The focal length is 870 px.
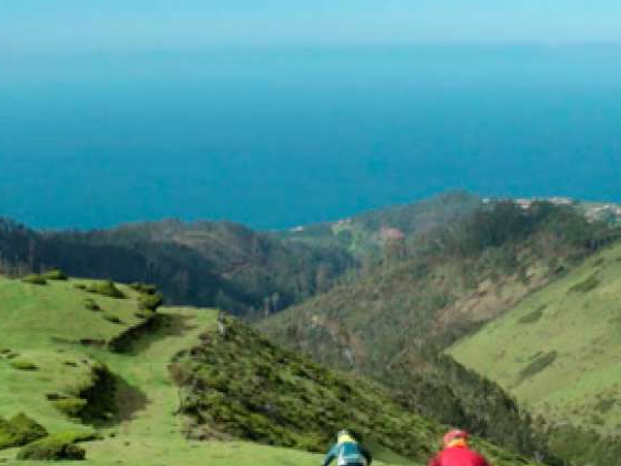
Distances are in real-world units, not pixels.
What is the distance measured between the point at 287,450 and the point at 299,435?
42.3 ft

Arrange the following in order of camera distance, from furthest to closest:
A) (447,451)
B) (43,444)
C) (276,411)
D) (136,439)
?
1. (276,411)
2. (136,439)
3. (43,444)
4. (447,451)

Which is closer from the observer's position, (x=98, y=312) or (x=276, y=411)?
(x=276, y=411)

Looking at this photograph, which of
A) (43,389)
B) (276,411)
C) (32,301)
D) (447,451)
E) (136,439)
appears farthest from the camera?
(32,301)

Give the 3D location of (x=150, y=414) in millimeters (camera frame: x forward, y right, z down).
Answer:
(53881, -9855, 11310)

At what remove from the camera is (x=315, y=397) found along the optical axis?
75252 mm

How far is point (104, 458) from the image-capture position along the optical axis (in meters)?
36.7

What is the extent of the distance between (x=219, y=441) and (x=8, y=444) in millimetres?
10834

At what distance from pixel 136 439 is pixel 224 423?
8.94 meters

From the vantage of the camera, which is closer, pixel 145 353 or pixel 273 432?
pixel 273 432

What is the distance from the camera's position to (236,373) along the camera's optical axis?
228 ft

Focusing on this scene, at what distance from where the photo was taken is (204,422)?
1999 inches

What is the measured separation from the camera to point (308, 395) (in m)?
74.7

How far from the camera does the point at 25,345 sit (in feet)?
217

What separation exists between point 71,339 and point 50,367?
558 inches

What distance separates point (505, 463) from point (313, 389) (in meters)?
18.3

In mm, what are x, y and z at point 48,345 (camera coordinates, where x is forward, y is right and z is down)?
(67248, -19772, 8681)

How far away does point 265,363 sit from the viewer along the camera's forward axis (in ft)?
259

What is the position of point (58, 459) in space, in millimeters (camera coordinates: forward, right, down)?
(36031, -10291, 9377)

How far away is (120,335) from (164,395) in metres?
14.8

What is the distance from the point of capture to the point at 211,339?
78.5 m

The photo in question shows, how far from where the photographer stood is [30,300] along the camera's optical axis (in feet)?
254

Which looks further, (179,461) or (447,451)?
(179,461)
